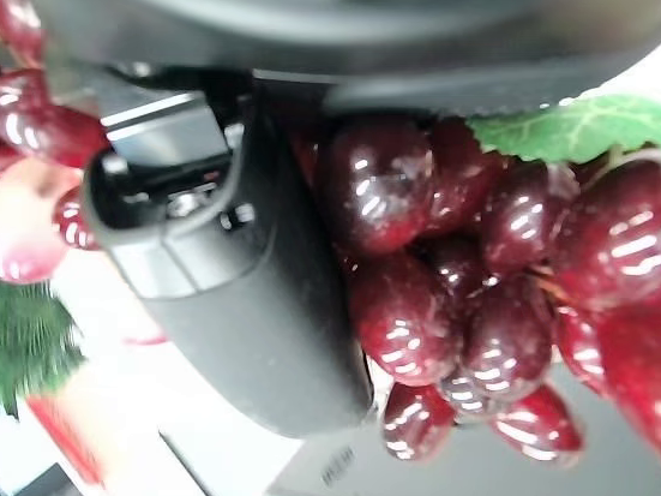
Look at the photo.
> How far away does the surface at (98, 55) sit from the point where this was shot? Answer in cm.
around 5.3 centimeters
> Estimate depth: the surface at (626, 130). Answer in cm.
around 8.0 centimeters
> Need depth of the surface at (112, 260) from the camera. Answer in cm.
around 5.6 centimeters
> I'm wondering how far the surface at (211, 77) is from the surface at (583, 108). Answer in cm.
around 8.3 centimeters
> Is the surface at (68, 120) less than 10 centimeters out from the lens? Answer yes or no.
yes
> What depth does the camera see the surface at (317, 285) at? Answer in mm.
around 68 millimeters
